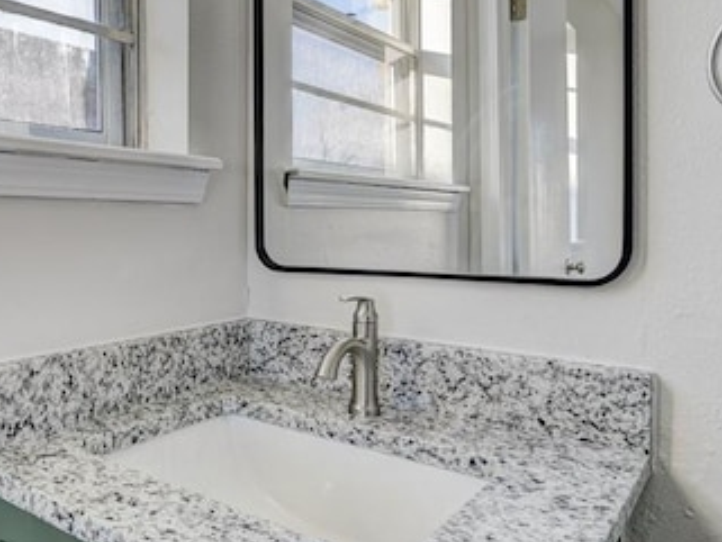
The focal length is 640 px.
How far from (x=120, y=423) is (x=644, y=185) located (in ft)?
2.66

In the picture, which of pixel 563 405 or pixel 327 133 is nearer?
pixel 563 405

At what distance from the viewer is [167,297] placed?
1.07 metres

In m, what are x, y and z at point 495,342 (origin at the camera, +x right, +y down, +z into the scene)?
(0.19, 0.11, 1.07)

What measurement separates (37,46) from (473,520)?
90 cm

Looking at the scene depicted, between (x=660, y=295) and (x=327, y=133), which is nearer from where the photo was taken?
(x=660, y=295)

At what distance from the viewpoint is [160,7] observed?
1.06 meters

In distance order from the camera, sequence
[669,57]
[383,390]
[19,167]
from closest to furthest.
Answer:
1. [19,167]
2. [669,57]
3. [383,390]

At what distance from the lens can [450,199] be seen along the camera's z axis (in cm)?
110

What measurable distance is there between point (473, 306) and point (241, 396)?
0.41m

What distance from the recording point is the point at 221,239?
1.19 meters

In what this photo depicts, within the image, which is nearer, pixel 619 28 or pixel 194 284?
pixel 619 28

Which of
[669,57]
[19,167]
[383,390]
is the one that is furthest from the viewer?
[383,390]

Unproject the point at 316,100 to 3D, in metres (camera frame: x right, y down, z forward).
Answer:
(-0.09, -0.33, 1.22)

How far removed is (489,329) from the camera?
3.51ft

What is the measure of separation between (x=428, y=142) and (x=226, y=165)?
1.22 ft

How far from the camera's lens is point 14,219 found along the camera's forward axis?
2.62 ft

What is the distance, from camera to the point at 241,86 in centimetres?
123

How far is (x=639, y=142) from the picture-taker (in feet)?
3.14

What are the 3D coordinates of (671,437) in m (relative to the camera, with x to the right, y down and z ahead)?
(0.39, 0.22, 0.97)

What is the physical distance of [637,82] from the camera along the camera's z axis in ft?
3.13

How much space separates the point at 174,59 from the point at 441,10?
458 mm

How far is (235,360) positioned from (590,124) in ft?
2.35
